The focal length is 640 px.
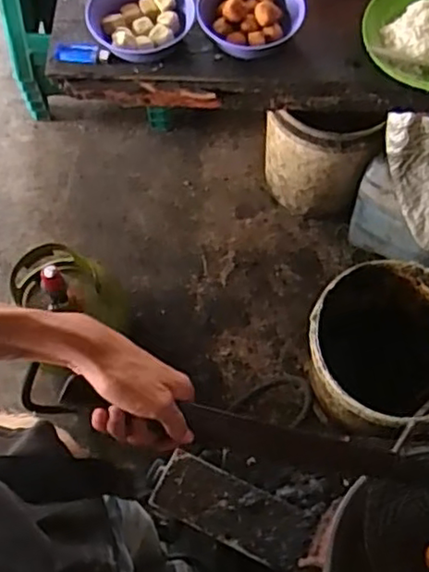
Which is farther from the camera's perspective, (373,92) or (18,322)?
(373,92)

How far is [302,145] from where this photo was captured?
4.672 feet

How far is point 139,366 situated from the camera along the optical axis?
1.692 ft

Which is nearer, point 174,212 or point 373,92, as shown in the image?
point 373,92

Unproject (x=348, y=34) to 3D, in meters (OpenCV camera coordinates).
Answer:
(0.194, -0.363, 0.939)

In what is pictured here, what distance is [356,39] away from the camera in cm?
93.4

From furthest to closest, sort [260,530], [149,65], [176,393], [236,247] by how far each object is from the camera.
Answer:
[236,247]
[149,65]
[260,530]
[176,393]

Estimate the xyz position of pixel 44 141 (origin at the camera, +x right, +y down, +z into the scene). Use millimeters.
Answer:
(-464, -394, 1780)

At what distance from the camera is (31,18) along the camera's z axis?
4.918 ft

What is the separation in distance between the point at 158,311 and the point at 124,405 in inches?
43.01

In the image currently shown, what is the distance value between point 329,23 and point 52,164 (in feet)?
3.291

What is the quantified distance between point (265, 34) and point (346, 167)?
0.566 metres

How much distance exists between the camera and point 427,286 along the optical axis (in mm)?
1247

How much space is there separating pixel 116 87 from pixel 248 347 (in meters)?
0.782

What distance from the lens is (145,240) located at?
65.92 inches

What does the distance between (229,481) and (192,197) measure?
3.280ft

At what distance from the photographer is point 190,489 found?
0.857m

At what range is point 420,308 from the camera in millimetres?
1366

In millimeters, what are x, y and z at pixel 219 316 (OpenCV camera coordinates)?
(14, 77, 1590)

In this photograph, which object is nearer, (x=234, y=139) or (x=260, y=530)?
(x=260, y=530)

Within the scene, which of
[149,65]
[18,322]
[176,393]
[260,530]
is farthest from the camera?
[149,65]

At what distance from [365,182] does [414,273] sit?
28.6 cm

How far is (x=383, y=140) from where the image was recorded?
1342 mm
